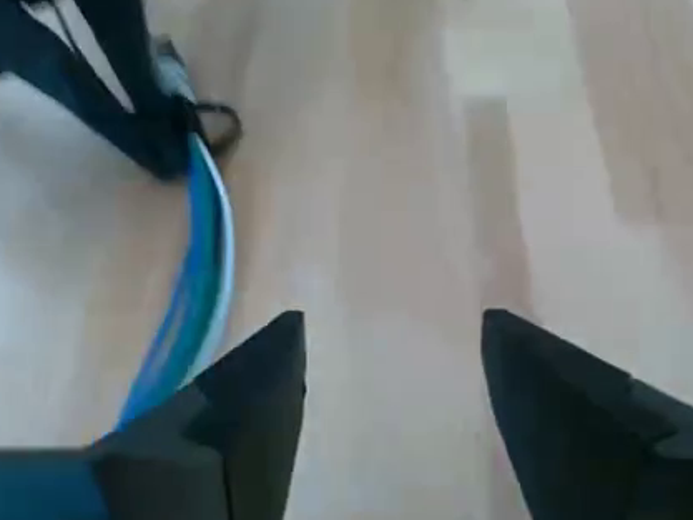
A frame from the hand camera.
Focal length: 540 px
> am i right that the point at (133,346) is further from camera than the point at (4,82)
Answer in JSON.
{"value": false}
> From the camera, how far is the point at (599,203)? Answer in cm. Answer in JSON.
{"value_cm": 17.2}
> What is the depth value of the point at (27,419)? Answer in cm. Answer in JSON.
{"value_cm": 17.0}
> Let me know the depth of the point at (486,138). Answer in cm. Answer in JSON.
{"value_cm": 19.3}
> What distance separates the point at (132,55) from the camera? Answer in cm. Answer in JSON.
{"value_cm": 17.2}
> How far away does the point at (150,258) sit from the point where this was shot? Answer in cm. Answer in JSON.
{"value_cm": 19.3}
